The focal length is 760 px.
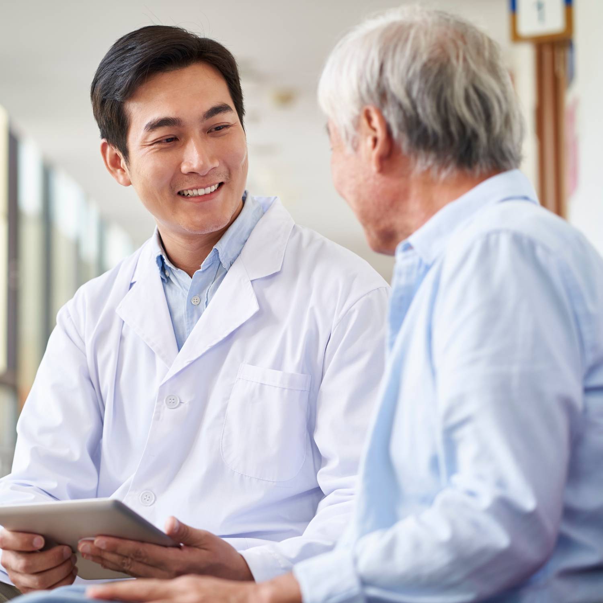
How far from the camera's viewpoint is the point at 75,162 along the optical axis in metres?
7.74

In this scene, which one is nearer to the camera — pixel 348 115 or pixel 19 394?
pixel 348 115

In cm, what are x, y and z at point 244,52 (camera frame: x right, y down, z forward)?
(-41, -179, 543)

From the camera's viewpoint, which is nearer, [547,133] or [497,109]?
[497,109]

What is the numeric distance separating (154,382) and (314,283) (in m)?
0.40

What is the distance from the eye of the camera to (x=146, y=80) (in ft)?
5.60

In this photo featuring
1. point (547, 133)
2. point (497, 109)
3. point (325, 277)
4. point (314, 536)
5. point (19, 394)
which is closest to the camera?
point (497, 109)

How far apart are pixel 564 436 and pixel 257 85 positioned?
5.73 meters

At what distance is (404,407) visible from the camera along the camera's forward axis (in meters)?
0.91

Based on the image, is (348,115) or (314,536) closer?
(348,115)

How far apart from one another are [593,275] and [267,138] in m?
6.76

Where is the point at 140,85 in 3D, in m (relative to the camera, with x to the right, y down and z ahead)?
(-0.36, -0.49, 1.71)

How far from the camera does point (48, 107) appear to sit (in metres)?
6.27

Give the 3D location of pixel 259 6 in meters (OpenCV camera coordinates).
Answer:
(-0.26, -1.84, 4.70)

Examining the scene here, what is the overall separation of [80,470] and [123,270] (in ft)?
1.61

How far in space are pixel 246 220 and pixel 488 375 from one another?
105cm

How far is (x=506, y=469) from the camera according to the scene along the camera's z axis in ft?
2.53

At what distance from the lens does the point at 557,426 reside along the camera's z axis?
78cm

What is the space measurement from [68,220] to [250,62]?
4076mm

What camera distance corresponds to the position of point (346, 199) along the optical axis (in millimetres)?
1097

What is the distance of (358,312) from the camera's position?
4.99 ft

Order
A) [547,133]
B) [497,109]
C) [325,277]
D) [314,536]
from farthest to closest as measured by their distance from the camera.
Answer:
[547,133]
[325,277]
[314,536]
[497,109]

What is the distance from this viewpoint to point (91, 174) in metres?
8.14
